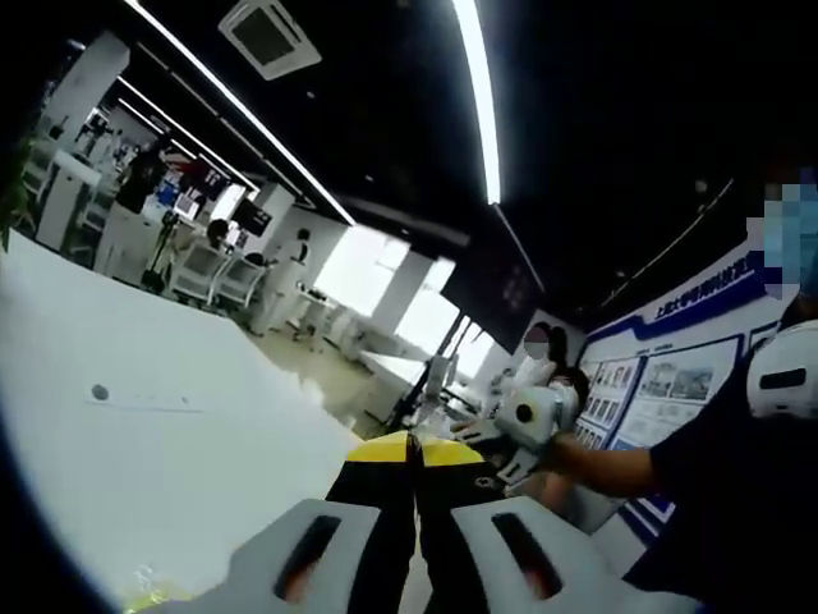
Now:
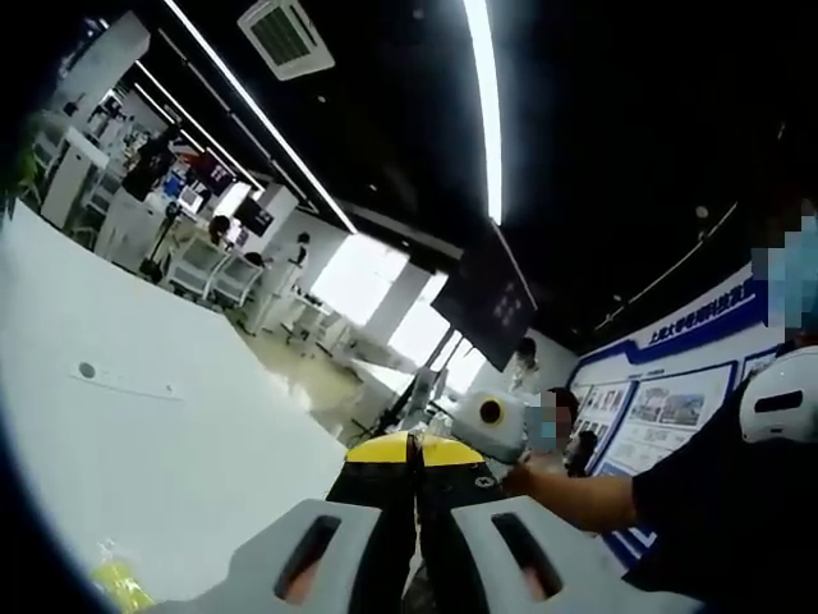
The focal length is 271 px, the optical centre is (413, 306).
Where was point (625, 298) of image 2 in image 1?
[629, 274]
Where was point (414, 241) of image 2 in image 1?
[415, 229]
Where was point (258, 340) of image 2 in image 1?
[266, 340]
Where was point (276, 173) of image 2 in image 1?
[270, 172]
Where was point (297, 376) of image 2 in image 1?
[307, 373]
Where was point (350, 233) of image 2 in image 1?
[349, 225]
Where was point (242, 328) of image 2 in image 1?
[249, 329]
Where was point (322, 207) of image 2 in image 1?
[319, 202]
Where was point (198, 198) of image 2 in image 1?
[194, 205]
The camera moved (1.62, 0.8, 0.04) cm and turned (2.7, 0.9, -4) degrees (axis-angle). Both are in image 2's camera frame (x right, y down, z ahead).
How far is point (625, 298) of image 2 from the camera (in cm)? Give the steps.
Same point in image 1: (629, 274)
Lens distortion: too large to triangulate
Estimated depth ≈ 229.2 cm
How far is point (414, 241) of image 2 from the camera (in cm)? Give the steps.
Same point in image 1: (415, 229)
Lens distortion: small
Without the rotation = (415, 229) rotated by (-2.7, -0.9, 4) degrees = (416, 243)
Shift in x = 416 − 414 = 2 px, too small to triangulate
Estimated depth ≈ 466.2 cm
